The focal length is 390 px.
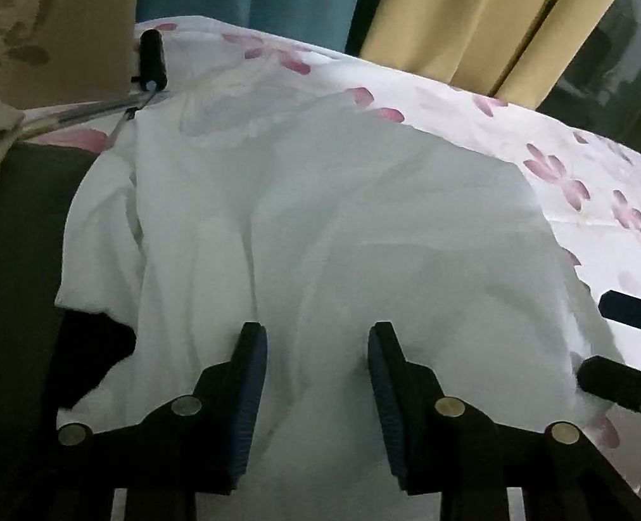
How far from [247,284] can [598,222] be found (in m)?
0.368

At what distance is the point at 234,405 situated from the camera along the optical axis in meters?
0.082

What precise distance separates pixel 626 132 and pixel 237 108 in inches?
51.63

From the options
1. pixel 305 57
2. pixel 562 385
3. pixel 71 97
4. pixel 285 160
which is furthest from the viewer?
pixel 305 57

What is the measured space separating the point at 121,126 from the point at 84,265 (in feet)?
0.433

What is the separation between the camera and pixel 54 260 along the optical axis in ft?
0.349

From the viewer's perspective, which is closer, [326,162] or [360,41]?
[326,162]

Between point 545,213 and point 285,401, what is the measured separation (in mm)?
291

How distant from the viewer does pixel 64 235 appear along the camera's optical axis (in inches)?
4.35

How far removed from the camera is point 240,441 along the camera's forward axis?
78 millimetres

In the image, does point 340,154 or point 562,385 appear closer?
point 562,385

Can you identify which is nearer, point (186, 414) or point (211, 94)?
point (186, 414)

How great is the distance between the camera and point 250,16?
0.315m

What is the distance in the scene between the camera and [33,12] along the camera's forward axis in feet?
0.462

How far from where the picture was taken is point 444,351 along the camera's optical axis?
138 millimetres

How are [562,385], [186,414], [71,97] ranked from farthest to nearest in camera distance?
1. [71,97]
2. [562,385]
3. [186,414]

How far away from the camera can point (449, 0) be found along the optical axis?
307mm

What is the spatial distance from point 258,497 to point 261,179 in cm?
12.6

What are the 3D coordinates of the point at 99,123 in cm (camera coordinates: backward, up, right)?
(-20.6, 8.3, -14.0)

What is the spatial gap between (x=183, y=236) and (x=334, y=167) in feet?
0.251

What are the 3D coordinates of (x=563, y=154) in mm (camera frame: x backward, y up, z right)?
(-408, 126, 305)

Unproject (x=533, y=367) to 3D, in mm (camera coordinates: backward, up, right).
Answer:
(-139, -45, 87)

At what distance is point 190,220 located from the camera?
0.465 ft
